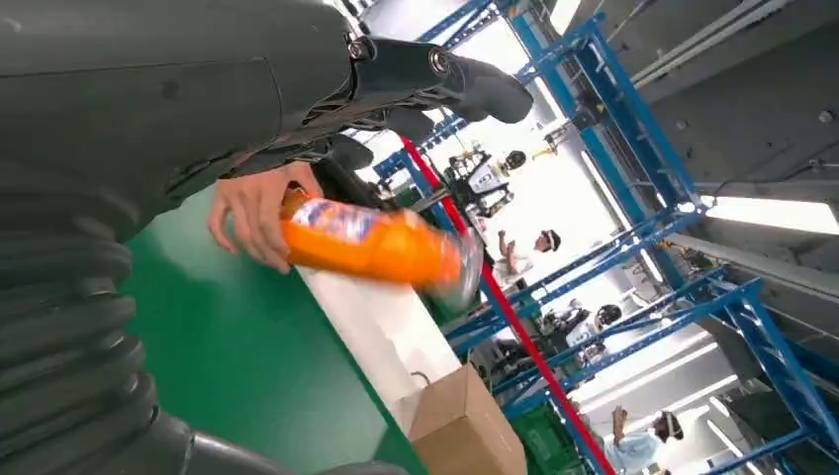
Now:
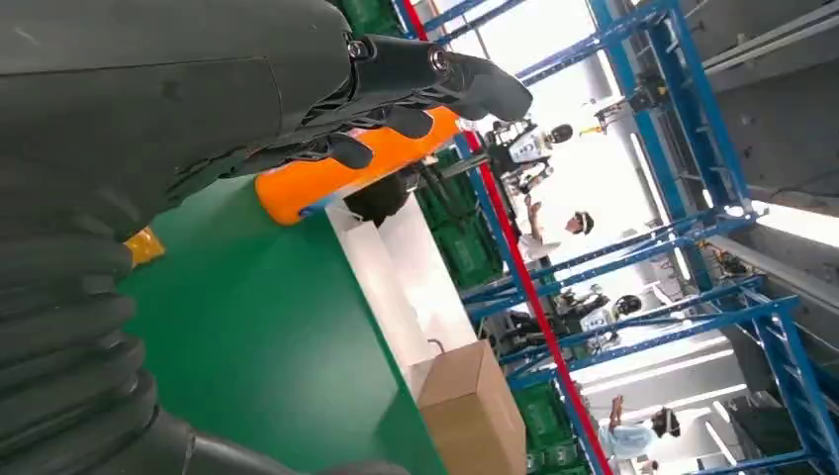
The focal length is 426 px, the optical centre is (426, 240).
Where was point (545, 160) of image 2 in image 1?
[505, 187]
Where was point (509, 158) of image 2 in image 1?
[469, 190]
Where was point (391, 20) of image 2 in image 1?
hidden
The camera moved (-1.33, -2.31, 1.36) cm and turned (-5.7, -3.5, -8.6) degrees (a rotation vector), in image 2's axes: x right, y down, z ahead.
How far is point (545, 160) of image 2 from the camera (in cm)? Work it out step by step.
In image 1: (505, 187)
Lens distortion: small
Corrected for the turn = (505, 187) rotated by (5.7, 3.5, 8.6) degrees = (544, 157)
Parallax in y = 157 - 160 = -3 px, too small to triangulate
Estimated depth ≈ 384.9 cm
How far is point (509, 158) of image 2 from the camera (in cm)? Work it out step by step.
In image 1: (469, 190)
Lens distortion: small
Corrected for the turn = (469, 190) rotated by (5.7, 3.5, 8.6) degrees = (507, 155)
Parallax in y = 155 - 158 = -3 px, too small to triangulate
Estimated depth ≈ 379.4 cm
